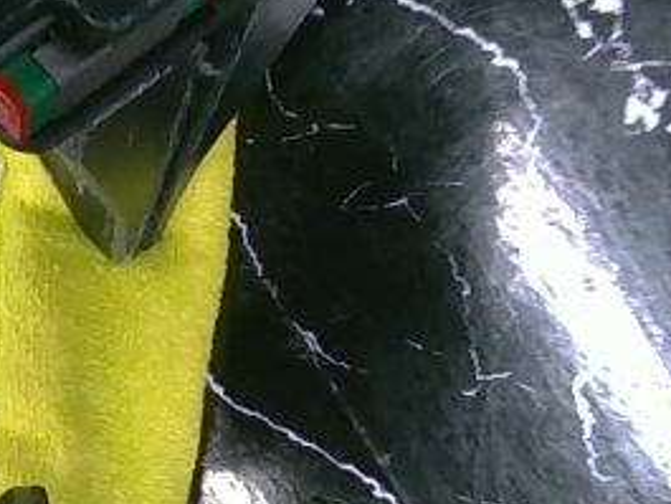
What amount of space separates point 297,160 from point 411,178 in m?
0.02

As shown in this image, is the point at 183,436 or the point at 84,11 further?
the point at 183,436

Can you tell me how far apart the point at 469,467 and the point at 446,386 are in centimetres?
1.8

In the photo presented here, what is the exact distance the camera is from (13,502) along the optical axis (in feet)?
0.43

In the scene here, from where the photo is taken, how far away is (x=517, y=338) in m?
0.20

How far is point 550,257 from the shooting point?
7.85 inches

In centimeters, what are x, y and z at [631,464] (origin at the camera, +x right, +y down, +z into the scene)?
(5.8, 4.2, 20.1)

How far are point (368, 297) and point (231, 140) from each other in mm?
42

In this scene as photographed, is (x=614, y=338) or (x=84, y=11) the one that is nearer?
(x=84, y=11)

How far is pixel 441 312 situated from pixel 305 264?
2.9cm

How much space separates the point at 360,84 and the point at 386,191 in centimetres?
2.1

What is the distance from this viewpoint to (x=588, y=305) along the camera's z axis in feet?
0.66

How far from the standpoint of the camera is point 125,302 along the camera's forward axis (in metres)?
0.19

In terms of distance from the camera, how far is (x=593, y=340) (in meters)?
0.20

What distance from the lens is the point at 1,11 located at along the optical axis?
0.319ft

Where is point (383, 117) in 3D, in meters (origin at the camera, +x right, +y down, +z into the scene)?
(0.009, -0.025, 0.200)

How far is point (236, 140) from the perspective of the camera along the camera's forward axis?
20.2 cm

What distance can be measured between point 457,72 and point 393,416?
0.223 ft

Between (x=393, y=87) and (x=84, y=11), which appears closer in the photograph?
(x=84, y=11)

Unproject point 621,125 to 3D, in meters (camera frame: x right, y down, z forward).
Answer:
(0.052, -0.023, 0.197)

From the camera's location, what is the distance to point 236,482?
8.14 inches
